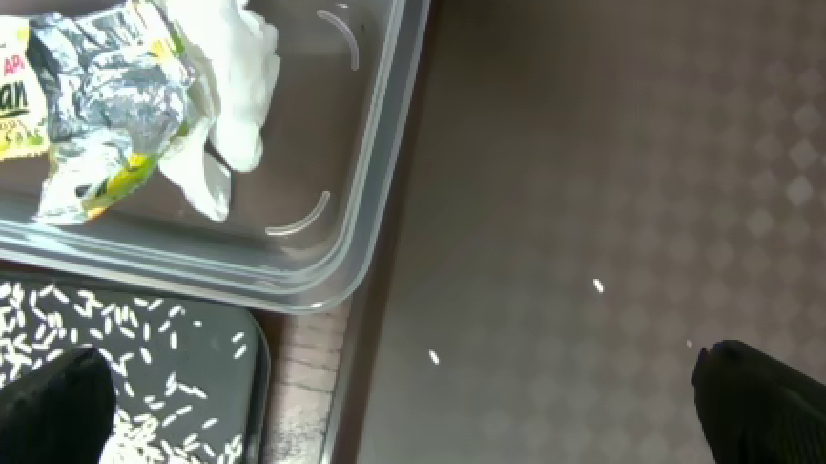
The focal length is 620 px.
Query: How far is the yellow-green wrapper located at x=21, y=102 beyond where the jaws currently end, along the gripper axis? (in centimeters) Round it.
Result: 15 centimeters
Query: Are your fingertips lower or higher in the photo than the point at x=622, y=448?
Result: higher
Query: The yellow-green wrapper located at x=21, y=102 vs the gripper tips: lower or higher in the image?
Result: higher
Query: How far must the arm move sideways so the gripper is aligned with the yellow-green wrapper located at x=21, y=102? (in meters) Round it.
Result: left: 0.15 meters
